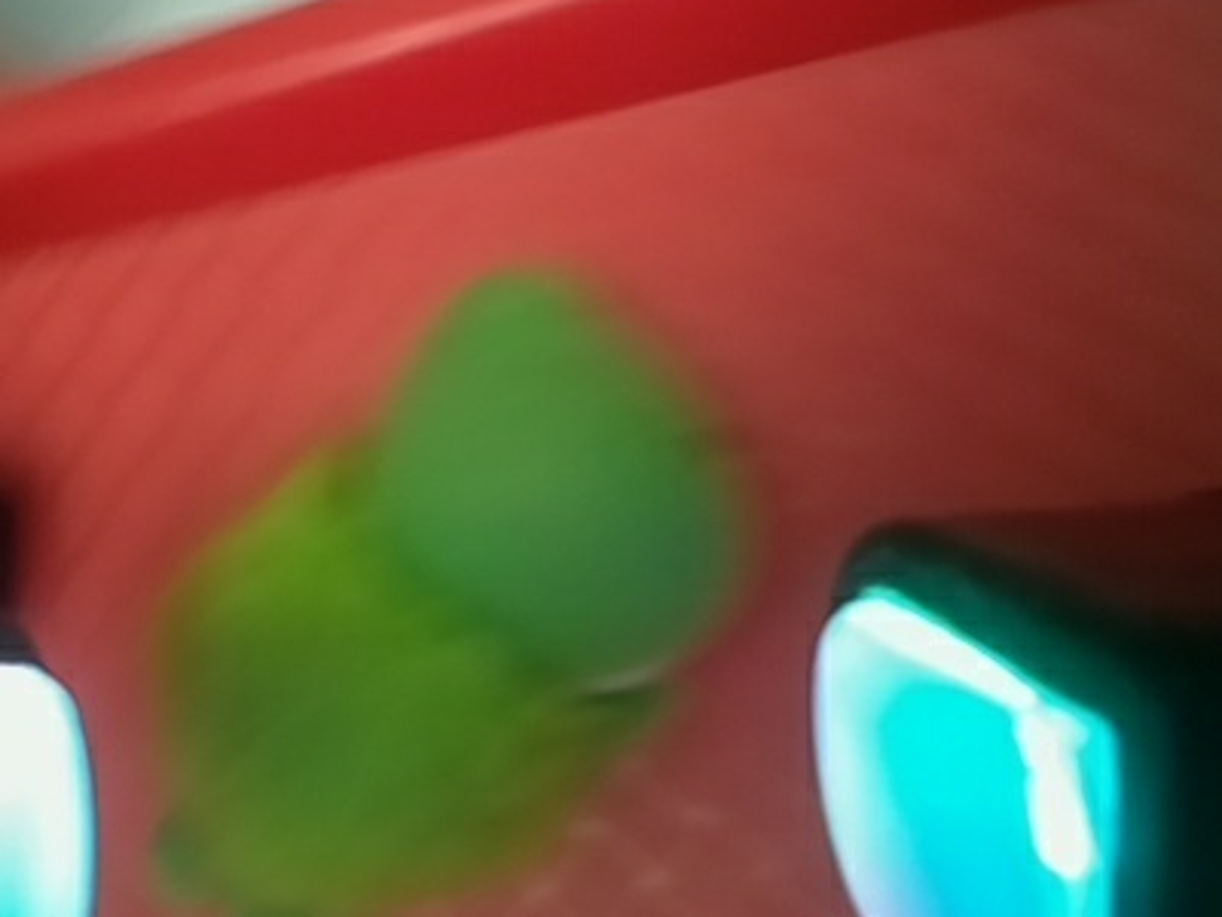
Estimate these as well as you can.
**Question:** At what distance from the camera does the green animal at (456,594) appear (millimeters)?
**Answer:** 113 mm

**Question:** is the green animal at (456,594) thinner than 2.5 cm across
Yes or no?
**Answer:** no

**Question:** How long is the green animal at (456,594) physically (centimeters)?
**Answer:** 8.2 cm

